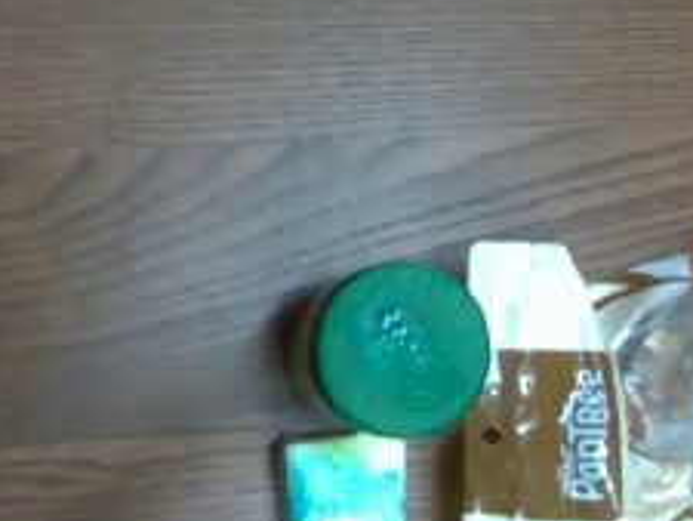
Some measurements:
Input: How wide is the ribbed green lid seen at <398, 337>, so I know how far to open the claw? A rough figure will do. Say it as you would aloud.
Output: sixty-six millimetres
